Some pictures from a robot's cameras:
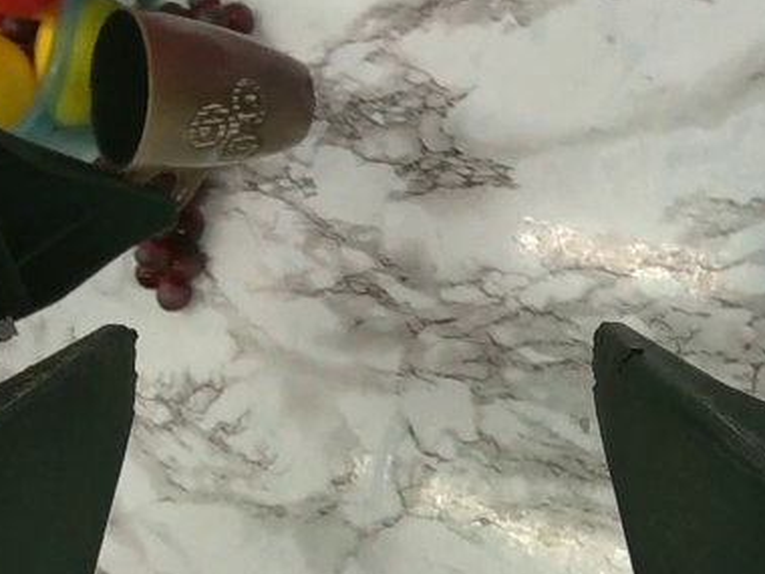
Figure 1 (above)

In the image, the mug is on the left.
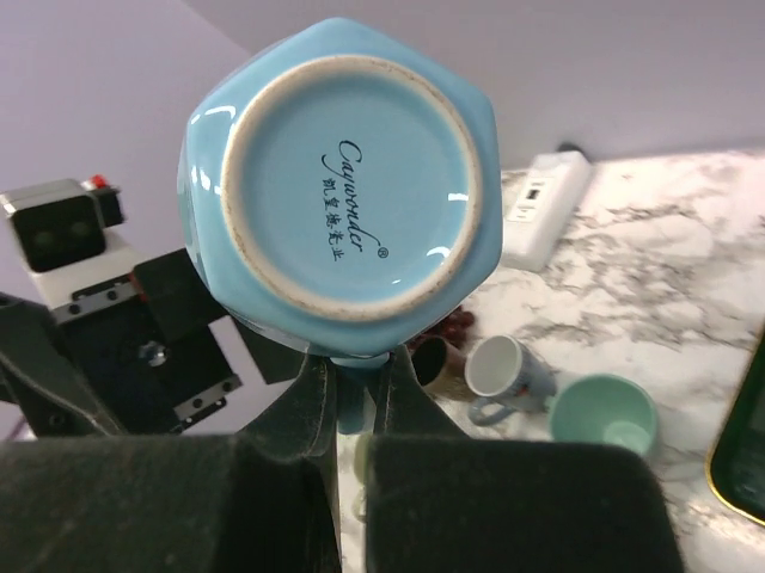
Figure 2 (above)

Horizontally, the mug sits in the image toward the right.
